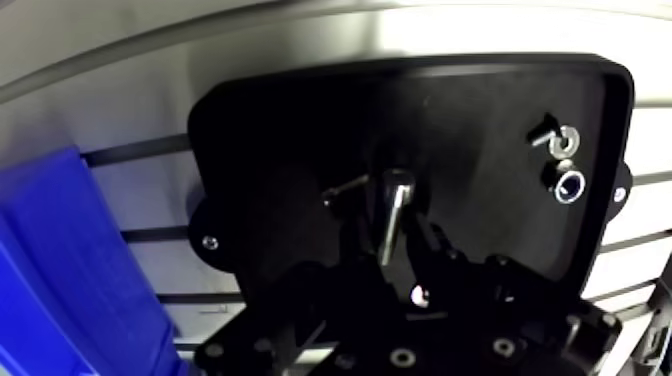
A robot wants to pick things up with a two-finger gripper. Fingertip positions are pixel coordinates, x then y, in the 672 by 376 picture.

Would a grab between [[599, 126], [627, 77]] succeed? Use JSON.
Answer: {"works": false, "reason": "slips"}

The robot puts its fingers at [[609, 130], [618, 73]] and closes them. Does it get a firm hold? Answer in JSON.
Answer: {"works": false, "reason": "too_narrow"}

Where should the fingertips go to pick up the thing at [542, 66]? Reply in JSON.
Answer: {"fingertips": [[454, 97], [462, 28]]}

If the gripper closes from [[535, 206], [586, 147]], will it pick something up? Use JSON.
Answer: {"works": true}

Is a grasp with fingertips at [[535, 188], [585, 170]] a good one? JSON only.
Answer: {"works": true}

